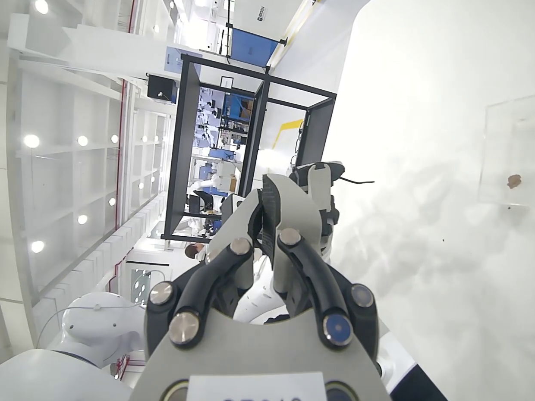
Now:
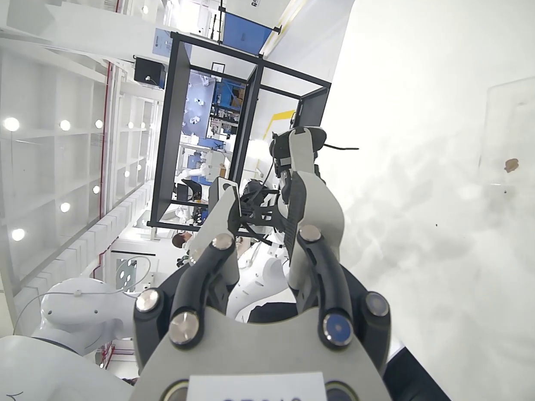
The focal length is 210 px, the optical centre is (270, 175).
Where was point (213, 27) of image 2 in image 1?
[222, 42]
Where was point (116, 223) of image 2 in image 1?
[131, 234]
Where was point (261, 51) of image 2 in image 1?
[268, 63]
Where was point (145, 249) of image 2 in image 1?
[159, 259]
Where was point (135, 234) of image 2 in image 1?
[149, 245]
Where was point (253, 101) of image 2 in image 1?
[262, 113]
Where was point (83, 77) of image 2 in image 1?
[99, 94]
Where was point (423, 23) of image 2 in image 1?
[424, 39]
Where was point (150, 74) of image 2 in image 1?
[163, 90]
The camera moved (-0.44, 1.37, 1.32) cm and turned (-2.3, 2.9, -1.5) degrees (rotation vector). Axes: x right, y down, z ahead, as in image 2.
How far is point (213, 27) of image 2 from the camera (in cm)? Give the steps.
Match in image 1: (222, 42)
Lens distortion: too large to triangulate
Depth by eye ~ 440.9 cm
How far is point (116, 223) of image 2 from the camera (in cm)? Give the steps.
Match in image 1: (131, 234)
Lens distortion: small
Corrected for the turn = (131, 234) rotated by (2.3, -2.9, 1.5) degrees = (115, 223)
Parallax in x = 115 - 116 = -1 px, too small to triangulate
Depth by eye ~ 454.2 cm
